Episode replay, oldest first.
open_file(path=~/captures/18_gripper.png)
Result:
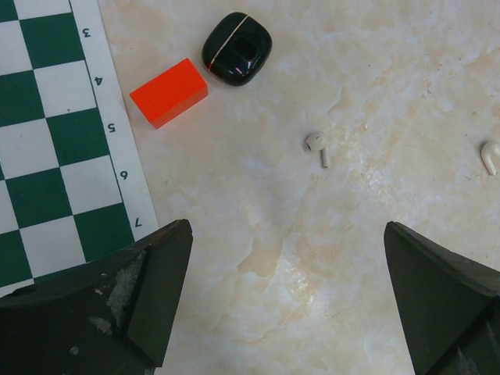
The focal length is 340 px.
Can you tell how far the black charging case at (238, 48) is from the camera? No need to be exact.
about 0.26 meters
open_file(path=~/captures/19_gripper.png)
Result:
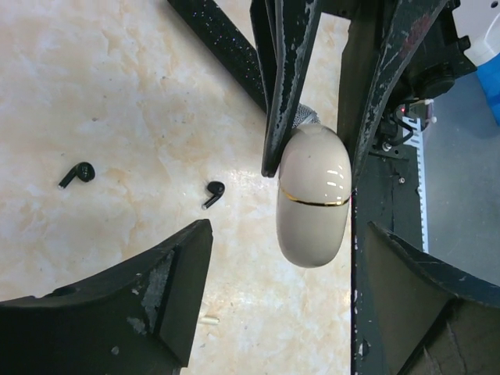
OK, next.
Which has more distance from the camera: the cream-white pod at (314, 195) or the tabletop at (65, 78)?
the tabletop
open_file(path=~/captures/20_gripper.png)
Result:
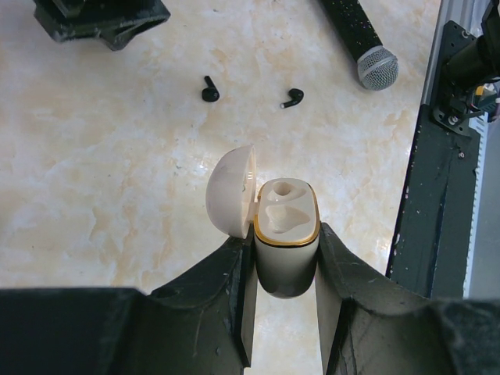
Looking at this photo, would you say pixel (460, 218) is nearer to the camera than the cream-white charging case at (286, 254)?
no
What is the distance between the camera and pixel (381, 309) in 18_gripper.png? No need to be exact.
about 0.28 meters
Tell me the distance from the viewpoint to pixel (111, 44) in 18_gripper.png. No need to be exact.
about 0.27 meters
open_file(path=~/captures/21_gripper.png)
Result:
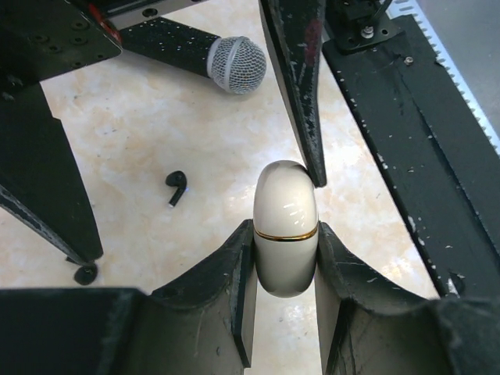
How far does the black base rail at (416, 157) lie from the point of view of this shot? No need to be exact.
about 0.31 meters
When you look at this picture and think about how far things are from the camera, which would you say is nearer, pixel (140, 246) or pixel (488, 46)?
pixel (140, 246)
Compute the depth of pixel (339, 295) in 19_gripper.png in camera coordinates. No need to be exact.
about 0.40 meters
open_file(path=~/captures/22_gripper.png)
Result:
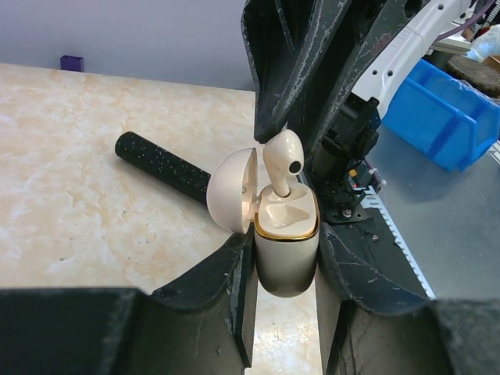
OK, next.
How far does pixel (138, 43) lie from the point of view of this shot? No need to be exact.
about 0.66 meters
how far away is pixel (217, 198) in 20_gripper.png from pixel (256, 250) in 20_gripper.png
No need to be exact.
about 0.02 meters
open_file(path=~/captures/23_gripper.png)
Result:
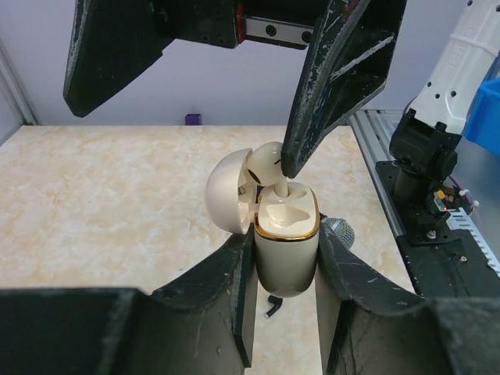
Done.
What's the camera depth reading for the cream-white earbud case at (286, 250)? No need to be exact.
about 0.11 meters
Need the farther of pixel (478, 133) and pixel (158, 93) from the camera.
pixel (158, 93)
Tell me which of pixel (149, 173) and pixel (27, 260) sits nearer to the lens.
pixel (27, 260)
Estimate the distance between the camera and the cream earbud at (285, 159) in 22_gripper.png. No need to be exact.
about 0.12 meters
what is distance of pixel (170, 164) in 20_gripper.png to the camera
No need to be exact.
about 0.34 meters
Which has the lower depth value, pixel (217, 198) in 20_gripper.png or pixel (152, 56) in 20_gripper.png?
pixel (217, 198) in 20_gripper.png
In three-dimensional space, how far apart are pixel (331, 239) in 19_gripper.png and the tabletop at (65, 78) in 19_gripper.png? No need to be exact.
about 0.33 meters
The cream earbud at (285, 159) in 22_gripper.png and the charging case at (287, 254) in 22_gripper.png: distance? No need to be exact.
about 0.03 meters
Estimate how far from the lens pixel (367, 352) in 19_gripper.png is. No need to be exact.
about 0.39 meters
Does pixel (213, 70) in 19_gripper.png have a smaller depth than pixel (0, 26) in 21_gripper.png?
no
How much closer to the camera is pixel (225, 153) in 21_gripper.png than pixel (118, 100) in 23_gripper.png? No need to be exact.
0.47 meters
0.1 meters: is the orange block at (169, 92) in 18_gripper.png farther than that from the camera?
yes
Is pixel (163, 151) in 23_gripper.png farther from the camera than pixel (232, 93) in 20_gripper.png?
yes
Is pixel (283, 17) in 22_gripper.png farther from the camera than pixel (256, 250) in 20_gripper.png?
yes
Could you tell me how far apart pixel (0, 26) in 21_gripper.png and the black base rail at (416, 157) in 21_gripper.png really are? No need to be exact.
about 0.31 meters
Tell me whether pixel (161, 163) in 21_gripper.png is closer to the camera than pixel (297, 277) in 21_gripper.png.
no
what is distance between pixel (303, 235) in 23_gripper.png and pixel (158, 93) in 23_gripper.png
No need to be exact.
about 0.74 meters
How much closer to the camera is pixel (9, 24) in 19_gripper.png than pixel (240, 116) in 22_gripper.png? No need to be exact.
0.29 meters
